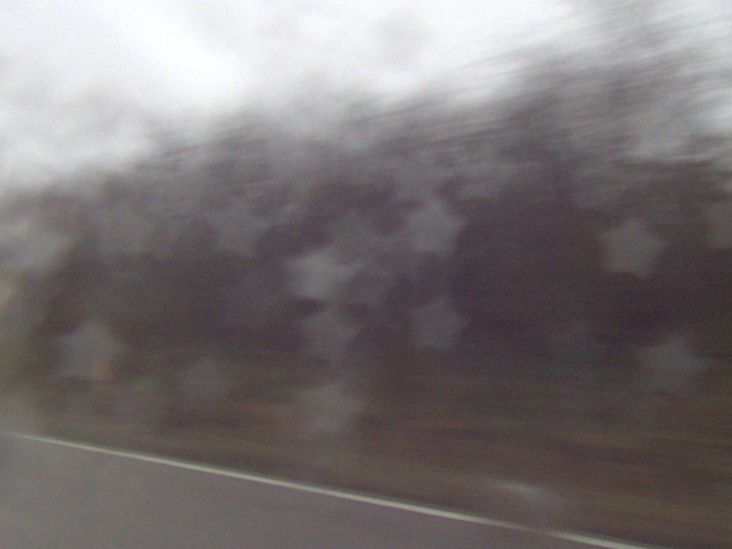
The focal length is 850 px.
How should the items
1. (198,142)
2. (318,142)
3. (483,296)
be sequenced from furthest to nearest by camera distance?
1. (198,142)
2. (318,142)
3. (483,296)

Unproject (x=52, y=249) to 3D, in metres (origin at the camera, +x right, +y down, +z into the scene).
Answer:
(-7.70, -0.59, 21.17)

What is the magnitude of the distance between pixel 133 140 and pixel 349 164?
711 cm

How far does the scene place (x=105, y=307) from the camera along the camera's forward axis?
18.0m

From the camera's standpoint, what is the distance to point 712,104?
9.88m

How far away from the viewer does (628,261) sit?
1001cm

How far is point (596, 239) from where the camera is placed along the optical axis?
1016 centimetres

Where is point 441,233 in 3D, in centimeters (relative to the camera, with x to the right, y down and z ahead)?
(111, -58, 1254)

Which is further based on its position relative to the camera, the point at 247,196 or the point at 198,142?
the point at 198,142

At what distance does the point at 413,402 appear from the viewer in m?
11.1

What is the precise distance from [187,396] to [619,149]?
782 centimetres

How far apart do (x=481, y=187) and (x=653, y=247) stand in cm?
327

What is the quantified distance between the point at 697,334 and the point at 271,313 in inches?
288

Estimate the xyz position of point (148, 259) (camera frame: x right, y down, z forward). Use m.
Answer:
(-4.35, -0.30, 17.17)

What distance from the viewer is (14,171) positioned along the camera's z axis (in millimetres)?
24381

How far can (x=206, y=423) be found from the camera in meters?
12.4

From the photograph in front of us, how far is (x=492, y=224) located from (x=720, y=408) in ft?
14.4

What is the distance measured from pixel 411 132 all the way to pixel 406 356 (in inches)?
149

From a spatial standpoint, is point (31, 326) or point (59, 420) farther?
point (31, 326)

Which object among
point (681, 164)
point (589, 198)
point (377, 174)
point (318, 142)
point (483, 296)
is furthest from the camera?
point (318, 142)

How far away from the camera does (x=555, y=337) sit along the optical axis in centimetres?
1036

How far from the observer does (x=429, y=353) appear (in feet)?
38.8

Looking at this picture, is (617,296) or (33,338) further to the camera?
(33,338)
